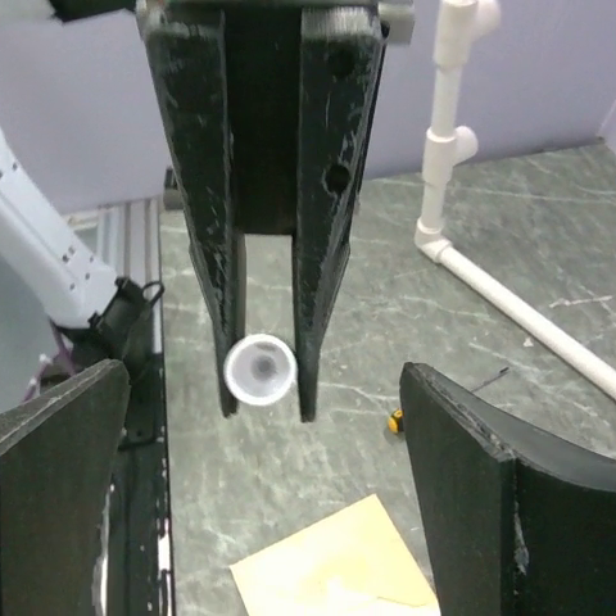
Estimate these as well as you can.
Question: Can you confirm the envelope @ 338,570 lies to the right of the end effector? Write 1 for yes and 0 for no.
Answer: 1

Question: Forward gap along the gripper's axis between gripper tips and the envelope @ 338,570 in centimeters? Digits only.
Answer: 6.6

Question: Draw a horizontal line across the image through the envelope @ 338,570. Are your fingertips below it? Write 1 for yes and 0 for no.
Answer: 0

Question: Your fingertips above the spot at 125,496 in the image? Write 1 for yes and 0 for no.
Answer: 1

